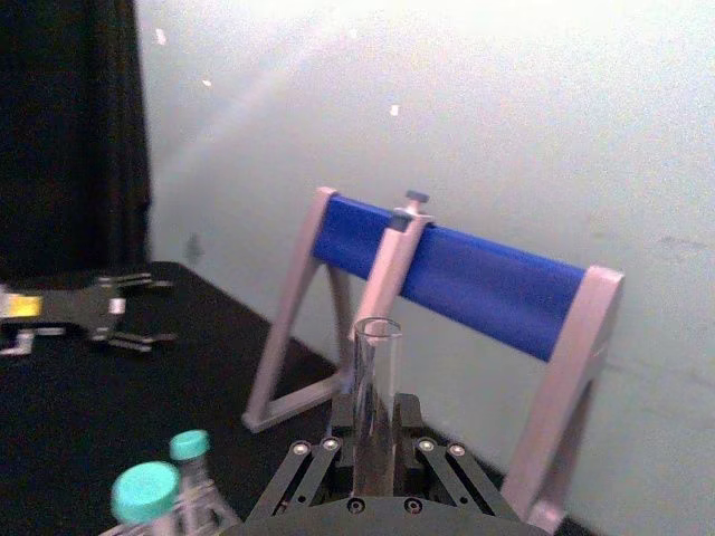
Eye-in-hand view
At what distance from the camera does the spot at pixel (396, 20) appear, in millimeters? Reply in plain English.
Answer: Looking through the camera, the spot at pixel (396, 20) is about 493mm away.
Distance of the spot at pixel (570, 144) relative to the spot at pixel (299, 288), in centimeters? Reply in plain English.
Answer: As the crow flies, the spot at pixel (299, 288) to the spot at pixel (570, 144) is 29.4cm.
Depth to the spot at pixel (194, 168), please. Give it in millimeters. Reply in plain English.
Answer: The camera is separated from the spot at pixel (194, 168) by 861mm.
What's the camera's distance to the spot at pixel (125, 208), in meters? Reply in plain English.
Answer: In this image, the depth of the spot at pixel (125, 208) is roughly 1.004m.
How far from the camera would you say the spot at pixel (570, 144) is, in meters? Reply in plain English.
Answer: Measured from the camera, the spot at pixel (570, 144) is 0.388m away.
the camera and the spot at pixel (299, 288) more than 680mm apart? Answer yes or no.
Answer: No
